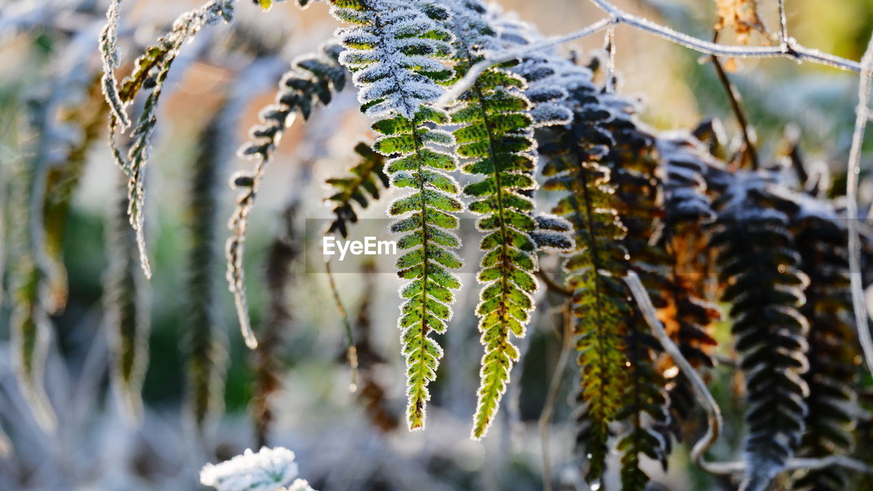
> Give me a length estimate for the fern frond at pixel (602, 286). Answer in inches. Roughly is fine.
6
